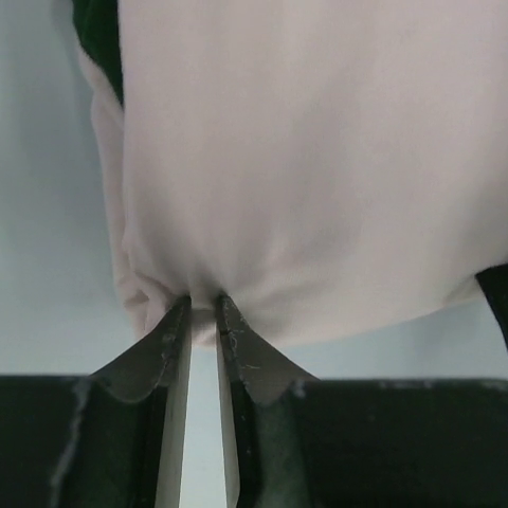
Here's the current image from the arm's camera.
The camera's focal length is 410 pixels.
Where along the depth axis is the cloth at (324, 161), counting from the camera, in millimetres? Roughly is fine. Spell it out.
One hundred forty-seven millimetres
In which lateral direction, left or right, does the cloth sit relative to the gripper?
Right
